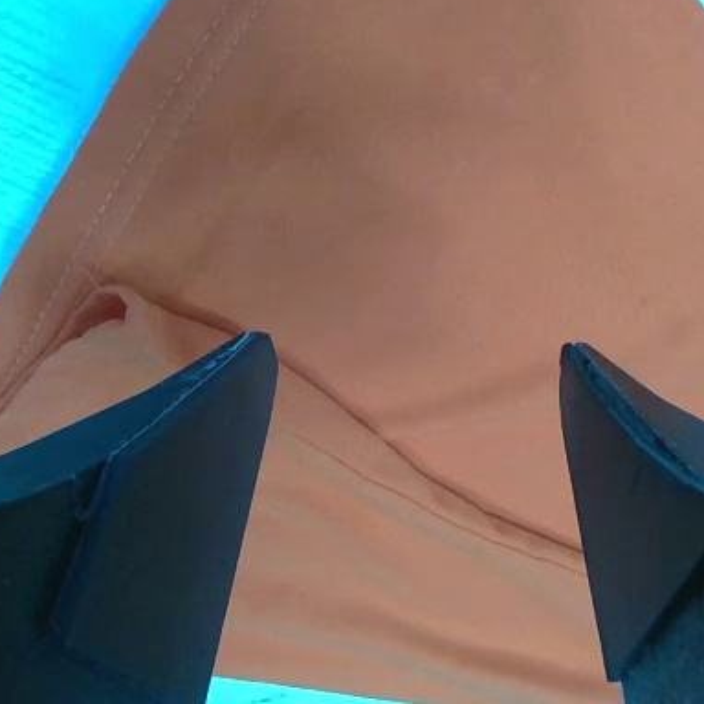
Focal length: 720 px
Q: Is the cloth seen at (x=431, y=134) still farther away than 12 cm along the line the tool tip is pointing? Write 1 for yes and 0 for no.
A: 0
